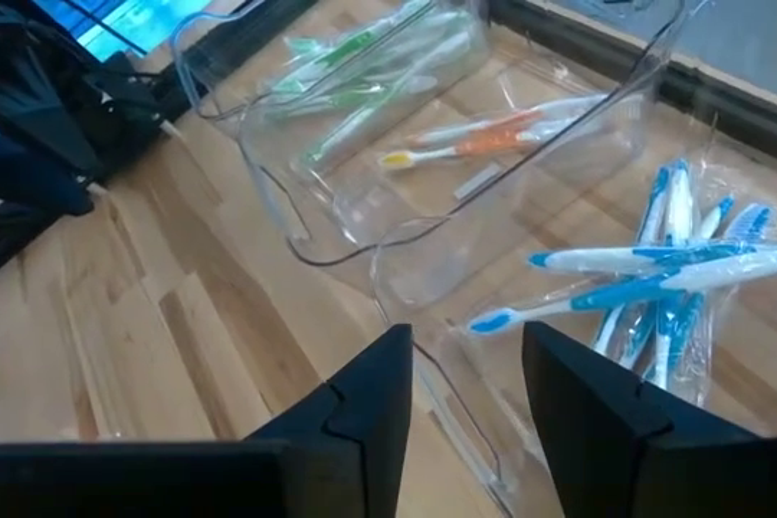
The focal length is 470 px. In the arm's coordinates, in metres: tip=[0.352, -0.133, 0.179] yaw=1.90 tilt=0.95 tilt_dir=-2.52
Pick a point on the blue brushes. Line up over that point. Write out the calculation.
Blue brushes: at (681, 274)
Spot straight below the gripper: (572, 450)
Gap right in the image ≈ 0.071 m
Gap up in the image ≈ 0.075 m
Image right, in the arm's axes = (cos(yaw), sin(yaw)) = (cos(1.90), sin(1.90)) = (-0.323, 0.946)
Image up, in the arm's axes = (-sin(yaw), cos(yaw)) = (-0.946, -0.323)
Move = gap right * image right + gap up * image up = 0.071 * (-0.323, 0.946) + 0.075 * (-0.946, -0.323) = (-0.094, 0.043) m
Goal = tip + move = (0.352, -0.133) + (-0.094, 0.043) = (0.258, -0.090) m
Length of the move = sqrt((-0.094)^2 + 0.043^2) = 0.103 m
Lined up before the move (within 0.02 m)? 0.103 >= 0.02, so no
